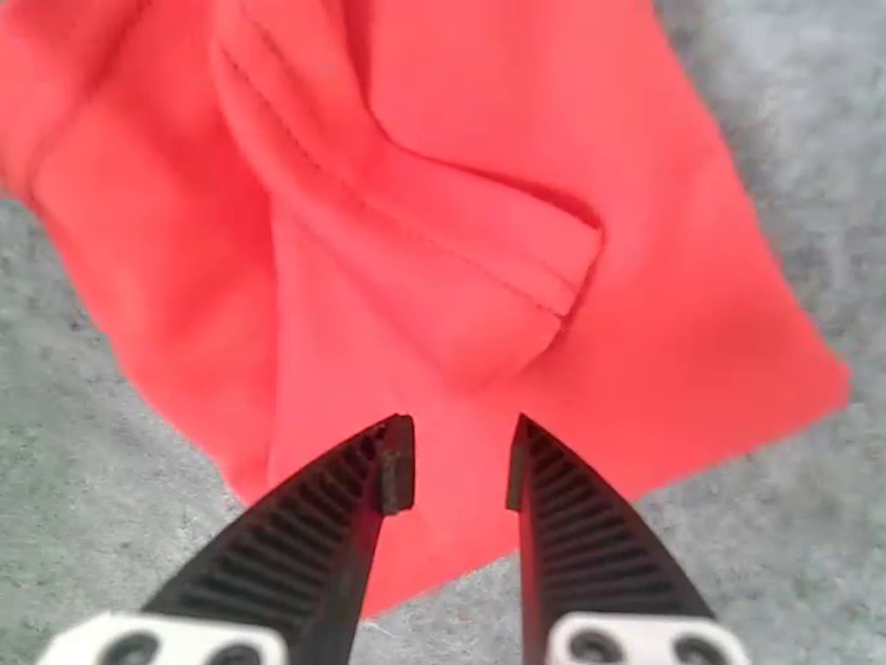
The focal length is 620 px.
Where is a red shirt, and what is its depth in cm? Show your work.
Position in the image: (456, 263)
Edge pixels: (120, 366), (680, 67)
Span in the image = sqrt((680 - 120)**2 + (366 - 67)**2) = 635 px
Real span ~ 16.4 cm
Distance from the camera = focal length * real span / span in the image = 620 * 16.4 / 635 = 16.0 cm
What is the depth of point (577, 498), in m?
0.105
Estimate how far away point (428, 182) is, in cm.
15.1
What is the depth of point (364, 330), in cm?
17.1
